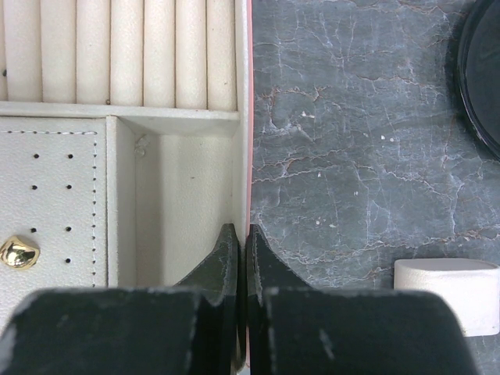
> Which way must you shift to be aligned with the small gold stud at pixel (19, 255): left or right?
left
